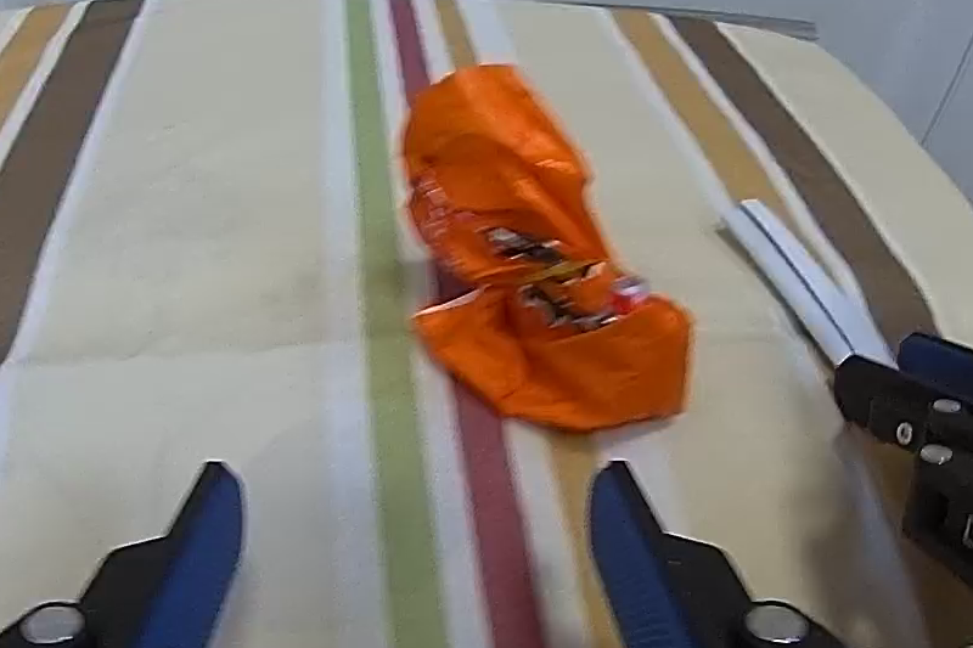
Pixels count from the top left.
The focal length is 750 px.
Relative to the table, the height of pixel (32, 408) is 0.0 centimetres.
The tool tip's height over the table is 2.9 centimetres.
